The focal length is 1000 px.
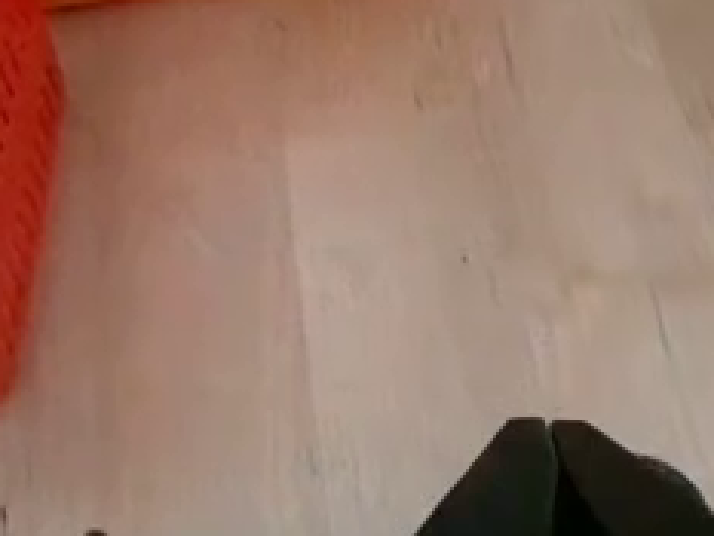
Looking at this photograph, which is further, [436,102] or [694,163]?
[436,102]

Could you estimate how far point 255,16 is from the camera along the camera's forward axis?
26.8 centimetres

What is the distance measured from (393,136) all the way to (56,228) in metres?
0.083

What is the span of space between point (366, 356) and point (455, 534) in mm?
136

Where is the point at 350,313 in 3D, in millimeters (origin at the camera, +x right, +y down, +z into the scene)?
(-1, 10, 217)

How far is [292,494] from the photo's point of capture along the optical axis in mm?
199

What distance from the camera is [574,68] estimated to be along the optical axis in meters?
0.242

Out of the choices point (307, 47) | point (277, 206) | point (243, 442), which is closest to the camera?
point (243, 442)

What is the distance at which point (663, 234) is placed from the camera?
0.704 feet

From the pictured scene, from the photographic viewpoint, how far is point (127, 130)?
0.255 meters

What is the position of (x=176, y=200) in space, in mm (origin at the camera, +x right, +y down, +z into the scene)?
(-43, -16, 241)

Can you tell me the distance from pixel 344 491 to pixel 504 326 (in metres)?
0.048

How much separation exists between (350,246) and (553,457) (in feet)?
0.450

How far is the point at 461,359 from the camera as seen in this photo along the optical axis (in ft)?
0.679

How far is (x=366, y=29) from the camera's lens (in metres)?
0.259

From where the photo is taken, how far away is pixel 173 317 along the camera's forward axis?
0.736ft

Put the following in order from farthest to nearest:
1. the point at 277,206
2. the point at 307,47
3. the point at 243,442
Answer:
the point at 307,47, the point at 277,206, the point at 243,442

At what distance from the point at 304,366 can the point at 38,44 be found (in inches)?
3.86

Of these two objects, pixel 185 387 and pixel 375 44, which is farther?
pixel 375 44

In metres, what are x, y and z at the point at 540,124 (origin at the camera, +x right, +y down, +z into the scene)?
(0.044, -0.034, 0.235)

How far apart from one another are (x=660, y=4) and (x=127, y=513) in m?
0.175

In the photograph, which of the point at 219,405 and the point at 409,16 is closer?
the point at 219,405

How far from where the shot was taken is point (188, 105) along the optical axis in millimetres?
256
